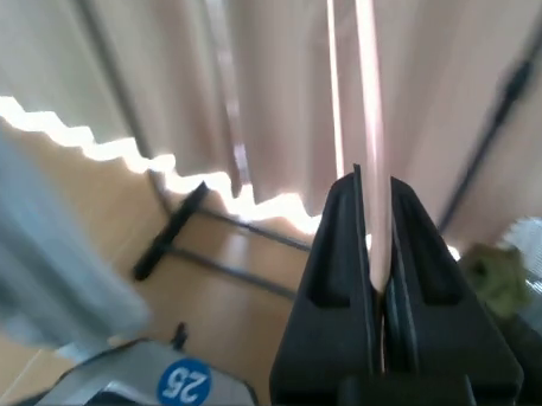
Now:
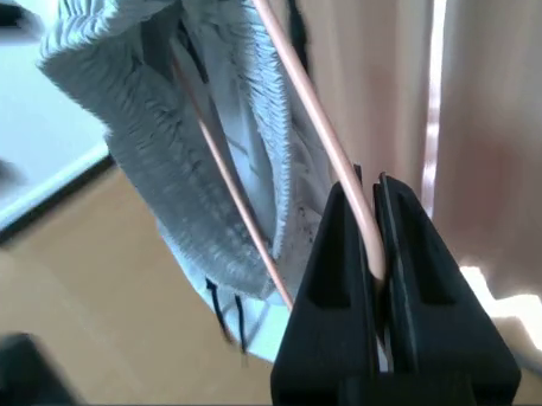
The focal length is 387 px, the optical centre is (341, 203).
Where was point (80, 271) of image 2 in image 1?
out of view
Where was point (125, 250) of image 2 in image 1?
out of view
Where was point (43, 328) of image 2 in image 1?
out of view
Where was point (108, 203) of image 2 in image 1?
out of view
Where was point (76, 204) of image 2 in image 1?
out of view
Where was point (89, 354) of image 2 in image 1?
out of view
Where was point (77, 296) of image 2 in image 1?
out of view
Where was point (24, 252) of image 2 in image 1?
out of view
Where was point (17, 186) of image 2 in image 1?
out of view
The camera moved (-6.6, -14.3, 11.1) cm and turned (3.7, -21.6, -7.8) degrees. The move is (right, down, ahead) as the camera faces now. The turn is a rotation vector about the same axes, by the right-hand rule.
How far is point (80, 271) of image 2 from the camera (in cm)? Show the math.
Same point in image 1: out of view, so can't triangulate
Depth by eye ≈ 136.1 cm
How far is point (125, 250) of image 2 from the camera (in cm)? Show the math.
Same point in image 1: out of view, so can't triangulate
Depth by eye ≈ 138.2 cm
